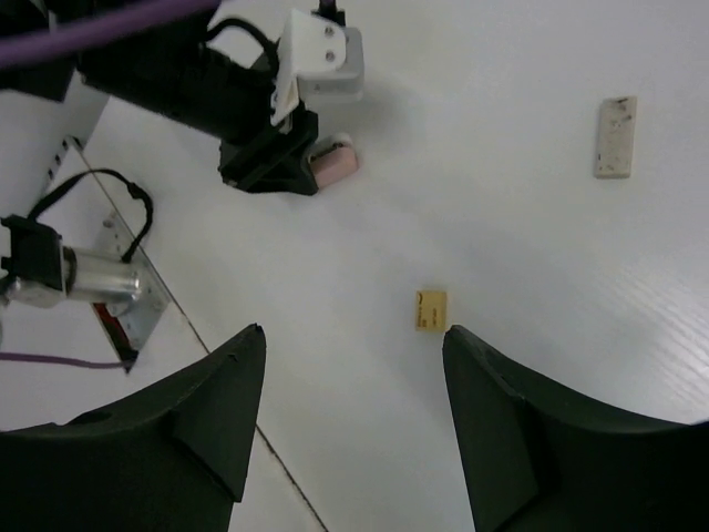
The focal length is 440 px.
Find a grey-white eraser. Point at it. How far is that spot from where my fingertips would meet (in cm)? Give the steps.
Where the fingertips would meet: at (354, 334), depth ~ 14.9 cm
Grey-white eraser: at (618, 111), depth ~ 29.4 cm
Forward = object depth - fingertip depth = 29.4 - 14.9 = 14.5 cm
Right of the fingertips ~ 17.7 cm
Down from the fingertips ~ -13.1 cm
Distance = sqrt(forward**2 + right**2 + down**2) = sqrt(14.5**2 + 17.7**2 + (-13.1)**2) = 26.4 cm
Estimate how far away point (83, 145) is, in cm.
76.7
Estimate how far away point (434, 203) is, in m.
0.367
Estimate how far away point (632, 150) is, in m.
0.289
